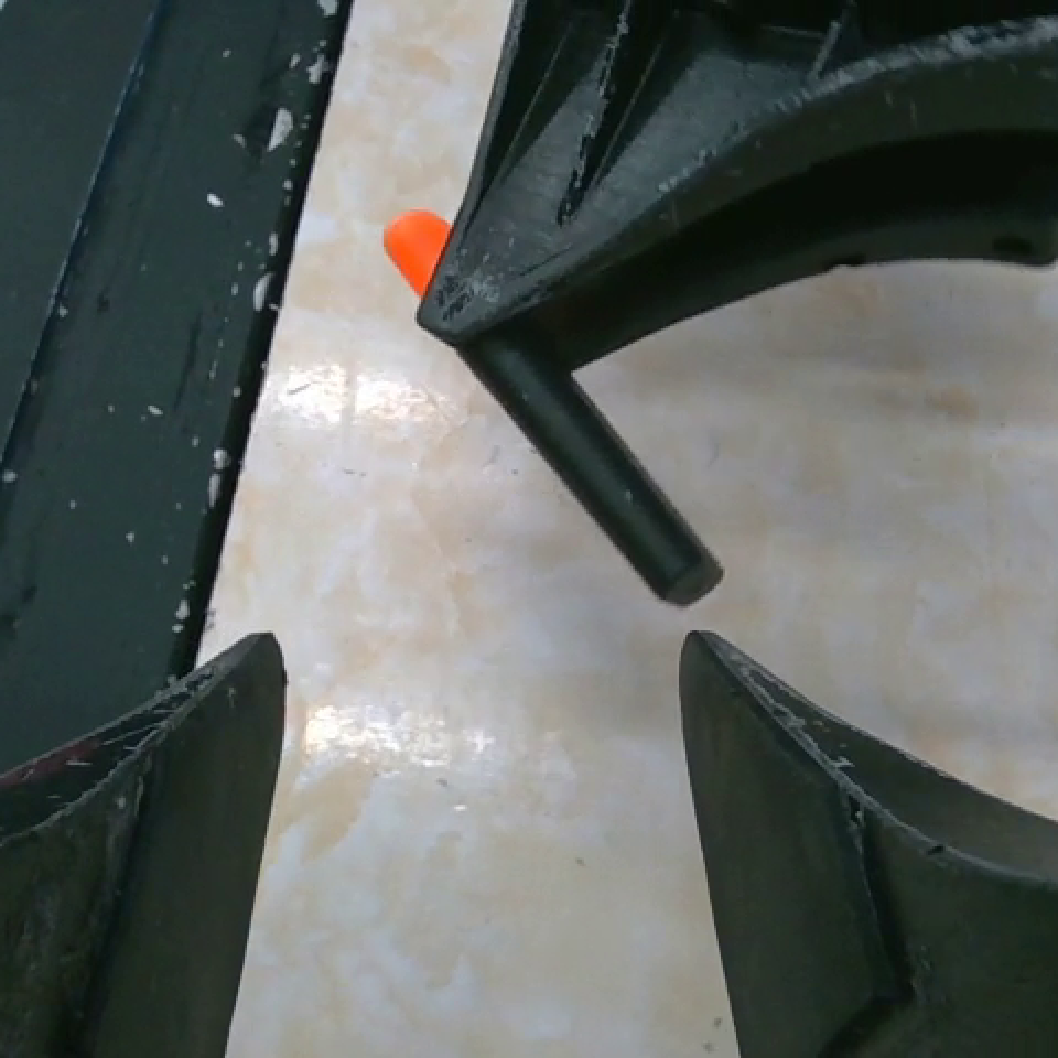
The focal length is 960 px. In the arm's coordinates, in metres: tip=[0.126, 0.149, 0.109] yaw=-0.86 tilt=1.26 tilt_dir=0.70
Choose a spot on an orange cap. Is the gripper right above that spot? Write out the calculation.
Orange cap: at (413, 243)
Where the gripper would land: (474, 769)
Gap right in the image: about -0.016 m
Gap up in the image: about 0.104 m
Image right, in the arm's axes = (cos(yaw), sin(yaw)) = (cos(-0.86), sin(-0.86)) = (0.652, -0.758)
Image up, in the arm's axes = (-sin(yaw), cos(yaw)) = (0.758, 0.652)
Move = gap right * image right + gap up * image up = -0.016 * (0.652, -0.758) + 0.104 * (0.758, 0.652) = (0.068, 0.080) m
New position = tip + move = (0.126, 0.149) + (0.068, 0.080) = (0.194, 0.229) m
Distance to move = sqrt(0.068^2 + 0.080^2) = 0.105 m
Lined up (within 0.02 m)? 0.105 >= 0.02, so no
